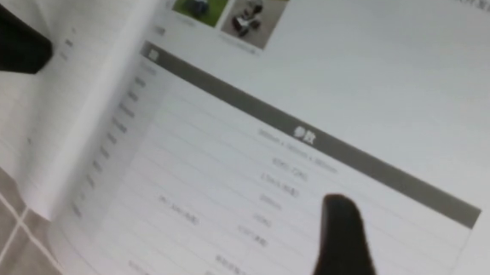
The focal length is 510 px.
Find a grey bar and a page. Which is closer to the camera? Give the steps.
Grey bar: at (422, 192), depth ≈ 19.3 cm
Page: at (329, 53), depth ≈ 21.7 cm
Compare the depths: 19.3 < 21.7
Closer: grey bar
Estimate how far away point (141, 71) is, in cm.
26.7
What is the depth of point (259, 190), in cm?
21.8
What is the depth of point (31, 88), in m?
0.298
